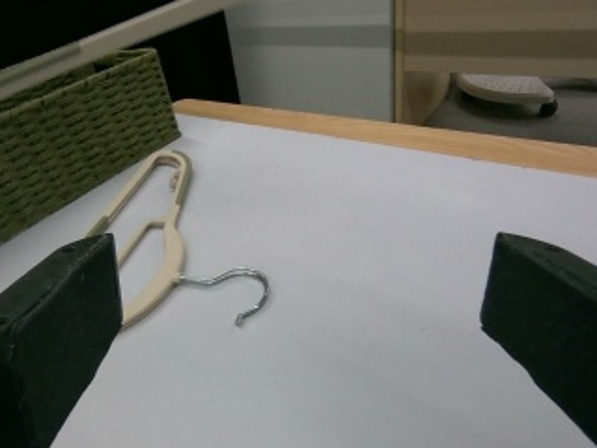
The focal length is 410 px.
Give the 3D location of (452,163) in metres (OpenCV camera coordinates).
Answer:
(0.153, -0.061, 0.419)

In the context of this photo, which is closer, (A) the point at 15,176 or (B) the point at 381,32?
(A) the point at 15,176

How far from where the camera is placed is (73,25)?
1.06 m

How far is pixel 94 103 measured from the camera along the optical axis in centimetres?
45.6

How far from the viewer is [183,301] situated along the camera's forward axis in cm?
31.5

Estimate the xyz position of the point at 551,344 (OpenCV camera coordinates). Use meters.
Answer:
(0.048, 0.023, 0.081)

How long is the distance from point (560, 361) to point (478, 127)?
72.69 inches

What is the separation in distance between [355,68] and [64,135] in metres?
1.31

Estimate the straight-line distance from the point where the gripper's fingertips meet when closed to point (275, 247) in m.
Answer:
0.24

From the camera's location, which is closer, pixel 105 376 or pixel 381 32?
pixel 105 376

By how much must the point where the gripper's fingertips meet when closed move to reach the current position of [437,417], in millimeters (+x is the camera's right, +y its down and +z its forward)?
(75, 97, 111)

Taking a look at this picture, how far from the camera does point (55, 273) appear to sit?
2.76 inches

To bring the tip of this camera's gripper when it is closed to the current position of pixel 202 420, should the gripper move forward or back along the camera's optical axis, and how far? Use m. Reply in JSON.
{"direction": "forward", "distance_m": 0.122}

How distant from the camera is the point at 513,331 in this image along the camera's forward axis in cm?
9.0

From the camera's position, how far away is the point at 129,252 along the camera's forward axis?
0.37 m

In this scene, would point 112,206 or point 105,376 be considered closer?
point 105,376

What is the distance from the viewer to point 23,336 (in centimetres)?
5.7

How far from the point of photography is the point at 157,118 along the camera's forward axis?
1.743 ft

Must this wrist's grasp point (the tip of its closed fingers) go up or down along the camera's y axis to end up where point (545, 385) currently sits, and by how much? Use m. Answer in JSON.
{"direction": "down", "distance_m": 0.025}

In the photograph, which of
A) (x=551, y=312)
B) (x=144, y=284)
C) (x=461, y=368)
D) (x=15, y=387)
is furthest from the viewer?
(x=144, y=284)

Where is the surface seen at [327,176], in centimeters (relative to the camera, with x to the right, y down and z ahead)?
(3.0, -5.0, 43.4)

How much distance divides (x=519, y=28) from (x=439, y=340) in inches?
51.44

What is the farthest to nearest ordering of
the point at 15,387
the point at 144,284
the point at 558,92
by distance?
the point at 558,92 → the point at 144,284 → the point at 15,387

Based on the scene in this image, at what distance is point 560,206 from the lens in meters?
0.35

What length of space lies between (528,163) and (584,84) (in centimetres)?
187.9

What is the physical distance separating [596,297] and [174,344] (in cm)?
26.1

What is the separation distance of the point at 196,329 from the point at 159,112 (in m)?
0.35
